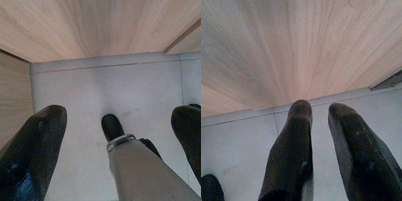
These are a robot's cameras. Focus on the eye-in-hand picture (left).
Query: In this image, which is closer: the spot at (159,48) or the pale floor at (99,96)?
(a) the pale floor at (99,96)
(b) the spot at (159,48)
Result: b
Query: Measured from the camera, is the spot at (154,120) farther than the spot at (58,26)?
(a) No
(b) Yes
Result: b
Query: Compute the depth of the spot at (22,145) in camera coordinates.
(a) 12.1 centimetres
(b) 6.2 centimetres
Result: b
